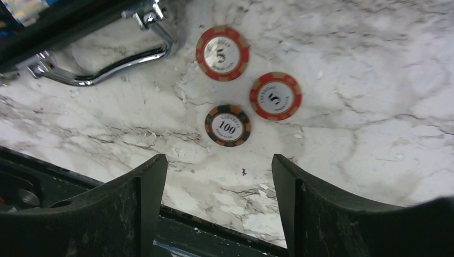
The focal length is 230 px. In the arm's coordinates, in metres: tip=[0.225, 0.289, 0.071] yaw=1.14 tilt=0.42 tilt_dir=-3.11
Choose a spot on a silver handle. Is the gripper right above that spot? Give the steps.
Silver handle: at (40, 64)
Where the gripper would land: (234, 121)
Offset right in the picture ≈ -0.138 m
Offset up in the picture ≈ 0.052 m
Picture right, in the arm's axes = (cos(yaw), sin(yaw)) = (cos(1.14), sin(1.14)) = (0.418, 0.909)
Picture up, in the arm's axes = (-sin(yaw), cos(yaw)) = (-0.909, 0.418)
Move = offset right × picture right + offset up × picture up = -0.138 × (0.418, 0.909) + 0.052 × (-0.909, 0.418) = (-0.105, -0.104) m
Target = tip + move = (0.225, 0.289) + (-0.105, -0.104) = (0.120, 0.185) m
Length of the move = √((-0.105)² + (-0.104)²) = 0.148 m
Lined up (within 0.02 m)? 0.148 ≥ 0.02, so no
